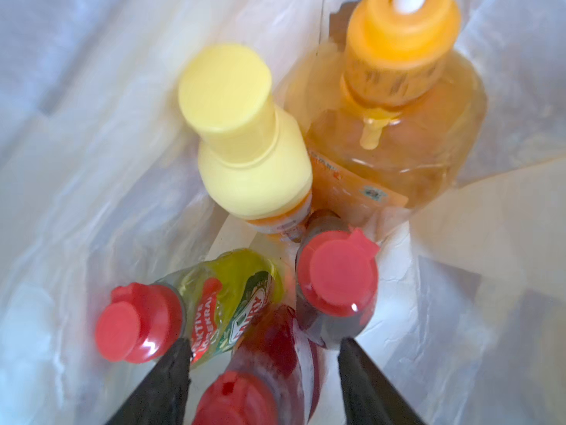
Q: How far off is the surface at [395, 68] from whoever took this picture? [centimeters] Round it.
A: ~9 centimeters
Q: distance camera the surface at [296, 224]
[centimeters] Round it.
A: ~15 centimeters
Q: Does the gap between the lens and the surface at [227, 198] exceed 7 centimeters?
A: yes
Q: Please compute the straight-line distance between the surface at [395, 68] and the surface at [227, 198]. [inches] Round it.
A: ~3 inches
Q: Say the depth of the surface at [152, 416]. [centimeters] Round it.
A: ~7 centimeters
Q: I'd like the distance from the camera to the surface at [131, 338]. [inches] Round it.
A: ~4 inches
